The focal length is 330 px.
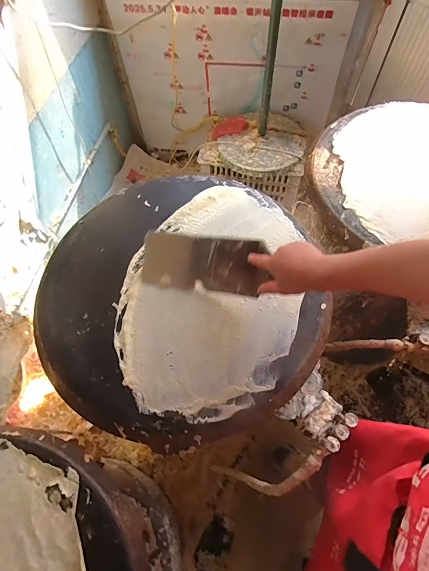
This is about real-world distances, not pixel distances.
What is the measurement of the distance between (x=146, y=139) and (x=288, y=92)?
0.852 m

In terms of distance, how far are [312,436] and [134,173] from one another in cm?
170.4

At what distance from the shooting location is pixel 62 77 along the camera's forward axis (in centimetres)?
125.1

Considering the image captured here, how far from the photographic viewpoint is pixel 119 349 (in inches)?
25.27

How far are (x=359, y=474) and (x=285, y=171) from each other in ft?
4.069

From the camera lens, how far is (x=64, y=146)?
4.384 ft

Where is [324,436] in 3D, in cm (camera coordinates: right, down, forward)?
(21.2, 29.1, 63.3)

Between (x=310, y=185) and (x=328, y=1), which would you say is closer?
(x=310, y=185)

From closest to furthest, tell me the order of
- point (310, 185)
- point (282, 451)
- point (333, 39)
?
point (310, 185), point (282, 451), point (333, 39)

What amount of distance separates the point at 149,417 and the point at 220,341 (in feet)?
0.618

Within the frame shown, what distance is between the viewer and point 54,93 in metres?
1.197

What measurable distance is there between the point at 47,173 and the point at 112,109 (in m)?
0.635

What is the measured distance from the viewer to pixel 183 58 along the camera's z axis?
1482 millimetres

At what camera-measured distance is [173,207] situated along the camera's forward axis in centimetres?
83.1

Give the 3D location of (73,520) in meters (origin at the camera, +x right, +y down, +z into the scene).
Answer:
(-0.225, 0.375, 0.523)

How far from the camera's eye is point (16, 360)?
128.9 cm

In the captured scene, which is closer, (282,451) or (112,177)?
(282,451)

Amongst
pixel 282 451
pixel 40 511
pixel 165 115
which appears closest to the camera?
pixel 40 511

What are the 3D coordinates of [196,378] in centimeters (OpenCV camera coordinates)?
(-3.4, 17.4, 61.5)

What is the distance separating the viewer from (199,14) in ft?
4.323

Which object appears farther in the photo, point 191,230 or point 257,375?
point 191,230

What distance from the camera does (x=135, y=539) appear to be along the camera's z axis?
53.0 cm

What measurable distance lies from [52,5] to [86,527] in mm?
1548
